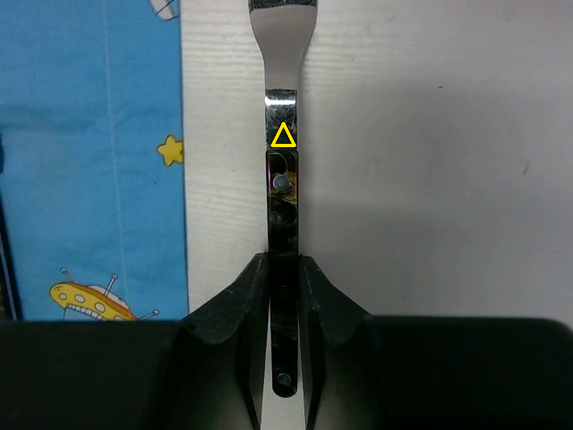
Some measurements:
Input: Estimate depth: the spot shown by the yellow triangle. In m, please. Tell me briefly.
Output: 0.129 m, roughly.
